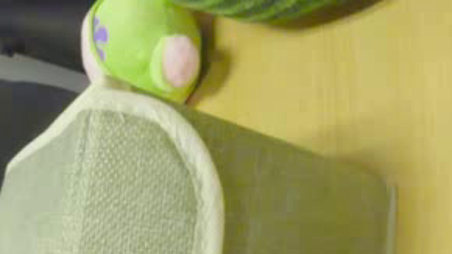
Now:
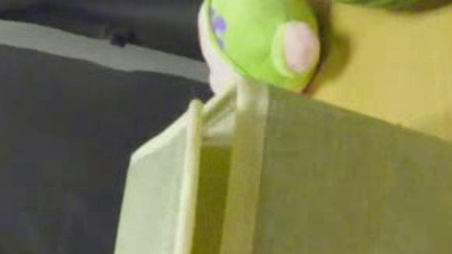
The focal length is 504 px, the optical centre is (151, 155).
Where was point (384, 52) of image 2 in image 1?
[264, 67]
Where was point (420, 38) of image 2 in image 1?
[299, 54]
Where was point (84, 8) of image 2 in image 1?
out of view
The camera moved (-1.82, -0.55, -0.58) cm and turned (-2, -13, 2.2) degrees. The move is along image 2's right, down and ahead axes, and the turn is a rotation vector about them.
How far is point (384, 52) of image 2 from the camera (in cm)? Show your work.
Same point in image 1: (264, 67)
Lens distortion: too large to triangulate
Depth by eye ≈ 38.6 cm
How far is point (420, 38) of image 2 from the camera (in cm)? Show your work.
Same point in image 1: (299, 54)
Lens distortion: too large to triangulate
Depth by eye ≈ 34.2 cm
